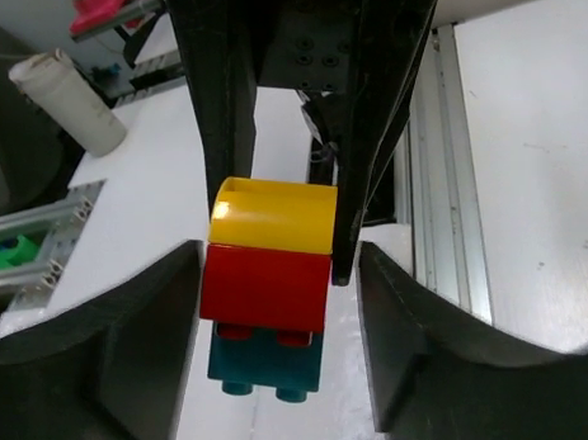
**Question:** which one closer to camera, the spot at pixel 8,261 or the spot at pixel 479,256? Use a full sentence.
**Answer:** For the spot at pixel 8,261 versus the spot at pixel 479,256, closer to the camera is the spot at pixel 479,256.

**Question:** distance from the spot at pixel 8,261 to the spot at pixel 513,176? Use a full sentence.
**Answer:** The straight-line distance between the spot at pixel 8,261 and the spot at pixel 513,176 is 74.7 cm.

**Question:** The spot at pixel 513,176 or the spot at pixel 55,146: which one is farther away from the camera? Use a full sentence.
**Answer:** Measured from the camera, the farther of the spot at pixel 513,176 and the spot at pixel 55,146 is the spot at pixel 55,146.

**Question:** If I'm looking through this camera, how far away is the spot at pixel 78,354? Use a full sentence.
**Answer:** The distance from the camera to the spot at pixel 78,354 is 7.1 cm.

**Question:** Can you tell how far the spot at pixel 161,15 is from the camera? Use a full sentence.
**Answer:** Measured from the camera, the spot at pixel 161,15 is 124.7 cm away.

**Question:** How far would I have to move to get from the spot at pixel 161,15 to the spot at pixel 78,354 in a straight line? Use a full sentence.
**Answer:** The distance from the spot at pixel 161,15 to the spot at pixel 78,354 is 133.3 cm.

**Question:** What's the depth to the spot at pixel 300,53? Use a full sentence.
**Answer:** Measured from the camera, the spot at pixel 300,53 is 17.8 cm away.

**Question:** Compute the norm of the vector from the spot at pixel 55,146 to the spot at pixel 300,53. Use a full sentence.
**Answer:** Measured in 3D, the distance from the spot at pixel 55,146 to the spot at pixel 300,53 is 181.3 cm.

